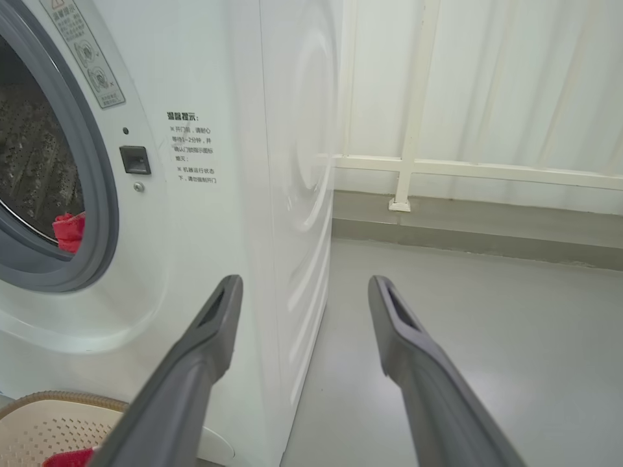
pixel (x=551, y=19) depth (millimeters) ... 813
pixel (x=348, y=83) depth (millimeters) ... 940
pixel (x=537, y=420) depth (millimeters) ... 542
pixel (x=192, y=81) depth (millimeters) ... 183
